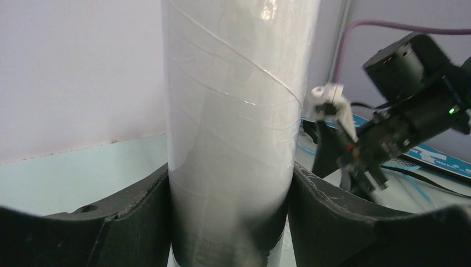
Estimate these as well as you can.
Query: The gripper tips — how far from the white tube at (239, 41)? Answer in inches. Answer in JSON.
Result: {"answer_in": 3.5}
